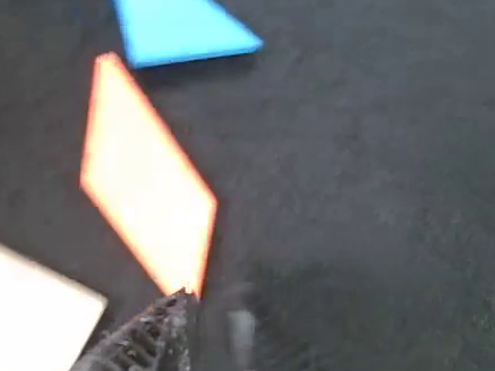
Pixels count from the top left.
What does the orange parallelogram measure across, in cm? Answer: 3.0
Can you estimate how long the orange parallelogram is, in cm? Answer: 6.0
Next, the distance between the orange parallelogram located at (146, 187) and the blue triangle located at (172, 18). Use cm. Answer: 4.7
